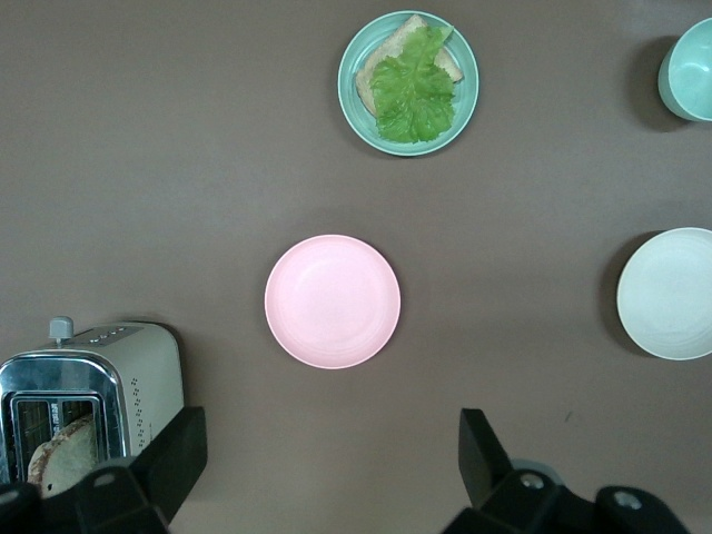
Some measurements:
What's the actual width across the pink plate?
I'd estimate 20.3 cm.
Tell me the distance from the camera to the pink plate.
The camera is 65.6 cm from the pink plate.
